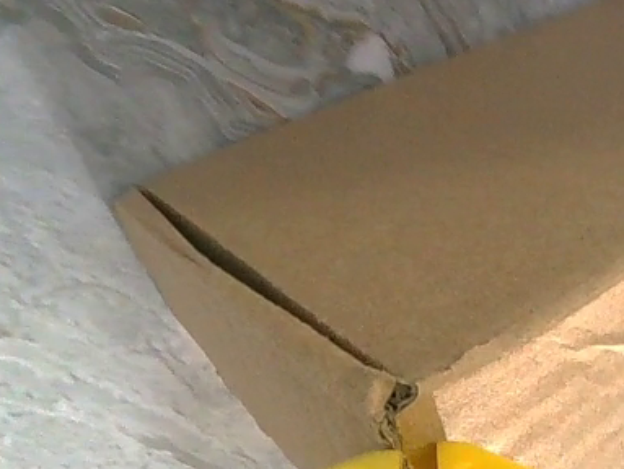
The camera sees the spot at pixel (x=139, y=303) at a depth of 9.2 in.
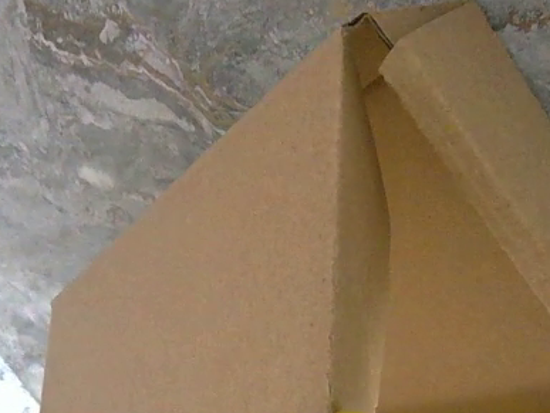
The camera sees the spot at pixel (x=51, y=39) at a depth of 11.4 in.
